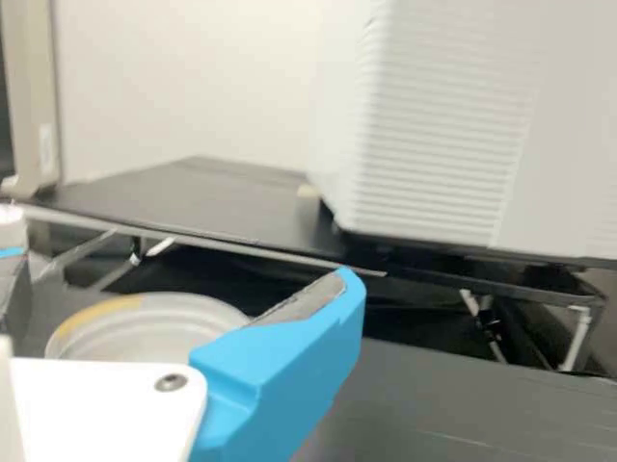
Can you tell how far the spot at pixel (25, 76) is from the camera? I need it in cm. Looks like 43.1 cm.
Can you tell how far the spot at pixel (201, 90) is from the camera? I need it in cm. Looks like 106.1 cm.
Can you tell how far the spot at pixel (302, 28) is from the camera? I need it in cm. Looks like 99.8 cm.
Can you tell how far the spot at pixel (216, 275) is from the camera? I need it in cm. Looks like 80.0 cm.
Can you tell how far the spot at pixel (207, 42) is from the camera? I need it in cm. Looks like 102.8 cm.
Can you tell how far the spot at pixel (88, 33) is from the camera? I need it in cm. Looks like 105.1 cm.
